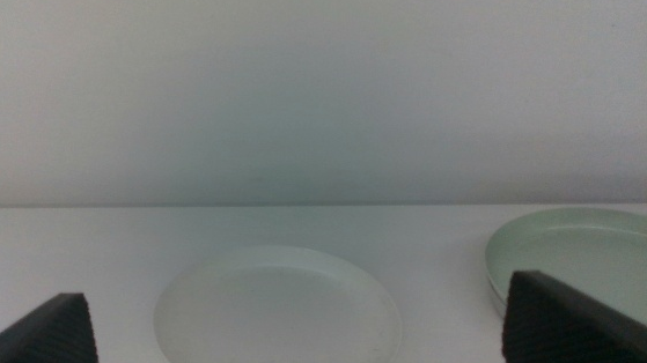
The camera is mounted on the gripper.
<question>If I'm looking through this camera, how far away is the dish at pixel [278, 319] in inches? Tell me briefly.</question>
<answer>Maybe 16.2 inches.</answer>
